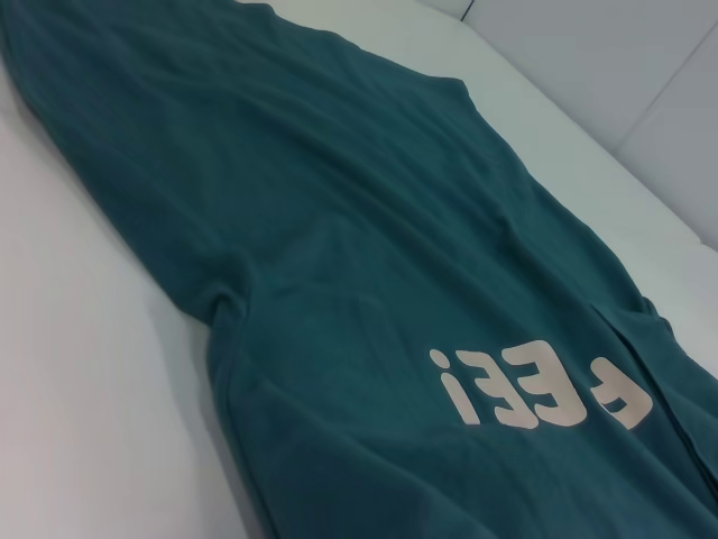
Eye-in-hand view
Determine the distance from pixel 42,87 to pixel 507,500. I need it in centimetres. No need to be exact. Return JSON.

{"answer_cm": 32}

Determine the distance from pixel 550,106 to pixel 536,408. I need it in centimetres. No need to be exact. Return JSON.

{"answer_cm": 77}

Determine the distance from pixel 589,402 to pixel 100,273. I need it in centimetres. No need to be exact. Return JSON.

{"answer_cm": 27}

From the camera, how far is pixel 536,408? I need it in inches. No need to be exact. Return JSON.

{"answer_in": 15}

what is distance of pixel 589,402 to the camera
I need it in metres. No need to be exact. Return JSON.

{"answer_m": 0.39}

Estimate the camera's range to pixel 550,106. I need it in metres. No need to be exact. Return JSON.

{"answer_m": 1.04}

